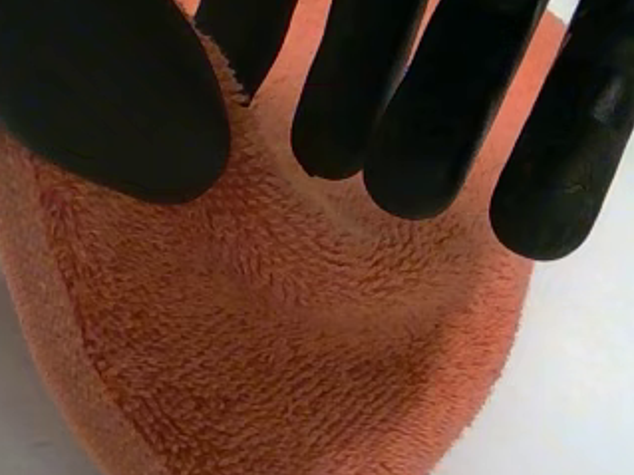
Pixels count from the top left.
Question: What distance separates pixel 585,408 from pixel 613,346, in centimetres? Digits only.
Answer: 3.7

Question: is pixel 12,464 closer than 28 cm to the camera
Answer: yes

Question: I'm trying to tell which is farther from the camera, pixel 60,472 or pixel 613,269.
Answer: pixel 613,269

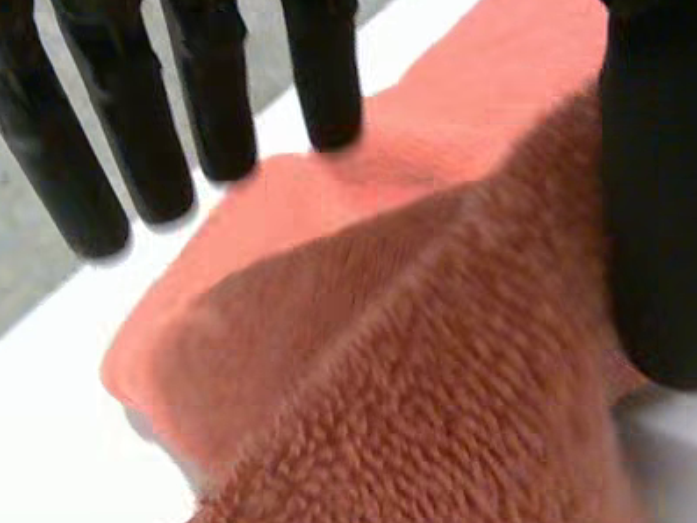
Question: What distance separates pixel 48,323 from pixel 28,308, in centimetres? Digits only.
Answer: 9.1

Question: is pixel 381,2 closer than 30 cm to the camera
Answer: no

Question: I'm trying to tell which is farther from the camera, pixel 48,323 or pixel 251,81.
Answer: pixel 251,81

